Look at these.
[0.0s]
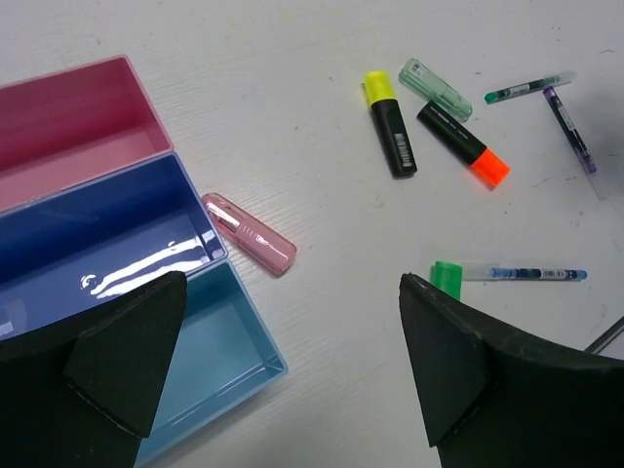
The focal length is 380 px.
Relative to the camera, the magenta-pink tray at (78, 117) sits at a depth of twenty-seven centimetres.
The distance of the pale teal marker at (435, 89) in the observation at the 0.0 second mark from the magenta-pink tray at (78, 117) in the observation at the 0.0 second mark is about thirty-two centimetres.
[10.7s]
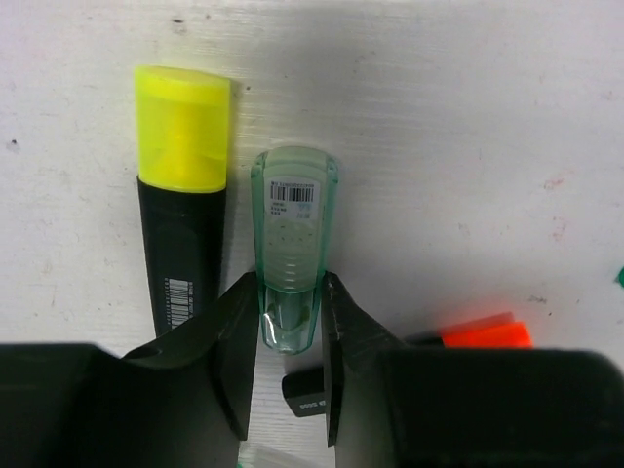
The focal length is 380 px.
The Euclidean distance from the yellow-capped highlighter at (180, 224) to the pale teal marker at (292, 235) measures four centimetres.
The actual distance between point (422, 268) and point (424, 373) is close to twelve centimetres.
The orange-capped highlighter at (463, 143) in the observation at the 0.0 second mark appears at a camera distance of thirty-seven centimetres.
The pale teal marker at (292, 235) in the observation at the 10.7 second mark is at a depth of thirteen centimetres.
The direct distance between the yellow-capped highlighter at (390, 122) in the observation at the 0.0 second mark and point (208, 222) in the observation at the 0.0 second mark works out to twenty-one centimetres.
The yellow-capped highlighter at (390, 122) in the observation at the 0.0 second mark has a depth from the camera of thirty-six centimetres.
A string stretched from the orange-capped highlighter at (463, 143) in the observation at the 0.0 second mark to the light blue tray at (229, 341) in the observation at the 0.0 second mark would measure twenty-eight centimetres.
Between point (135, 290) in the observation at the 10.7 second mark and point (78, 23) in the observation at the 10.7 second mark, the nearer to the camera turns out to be point (78, 23) in the observation at the 10.7 second mark.
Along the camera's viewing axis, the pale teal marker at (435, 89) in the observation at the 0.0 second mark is thirty-nine centimetres out.
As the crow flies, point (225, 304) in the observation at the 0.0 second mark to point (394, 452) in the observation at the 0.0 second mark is seventeen centimetres.
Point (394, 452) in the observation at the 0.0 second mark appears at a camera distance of twenty-nine centimetres.
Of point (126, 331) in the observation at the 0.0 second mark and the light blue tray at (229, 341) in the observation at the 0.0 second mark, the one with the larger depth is the light blue tray at (229, 341) in the observation at the 0.0 second mark.
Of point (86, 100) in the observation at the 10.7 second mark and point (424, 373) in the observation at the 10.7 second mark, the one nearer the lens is point (424, 373) in the observation at the 10.7 second mark.
